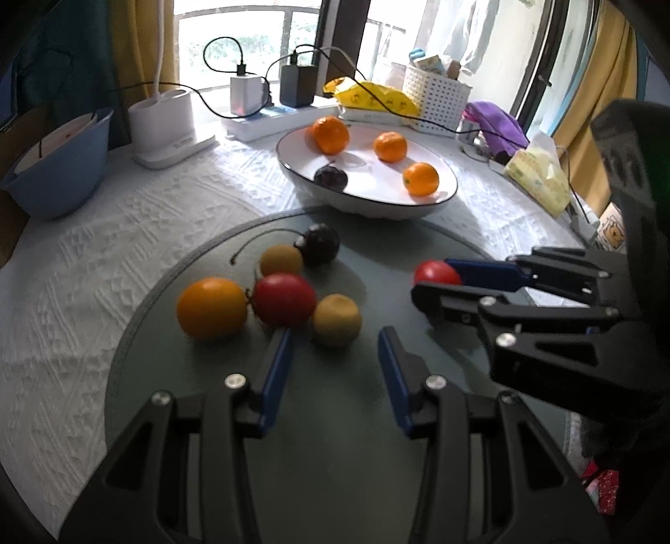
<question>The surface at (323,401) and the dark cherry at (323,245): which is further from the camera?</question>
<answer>the dark cherry at (323,245)</answer>
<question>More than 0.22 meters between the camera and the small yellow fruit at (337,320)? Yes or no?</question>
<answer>no</answer>
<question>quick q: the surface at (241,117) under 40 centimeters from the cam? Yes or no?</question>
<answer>yes</answer>
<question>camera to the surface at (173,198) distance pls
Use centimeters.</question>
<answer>around 19.4 centimeters</answer>
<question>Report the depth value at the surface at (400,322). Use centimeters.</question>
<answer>around 14.8 centimeters</answer>
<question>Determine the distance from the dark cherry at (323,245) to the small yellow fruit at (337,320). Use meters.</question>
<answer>around 0.049 meters</answer>
